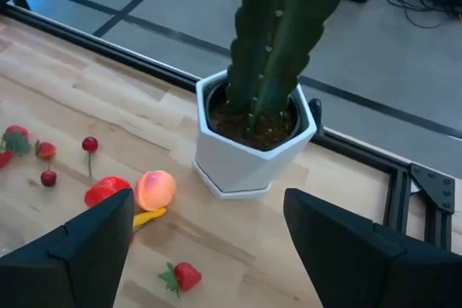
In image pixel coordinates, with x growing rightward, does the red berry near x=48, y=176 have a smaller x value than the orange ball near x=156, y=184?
yes
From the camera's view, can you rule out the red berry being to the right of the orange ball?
yes
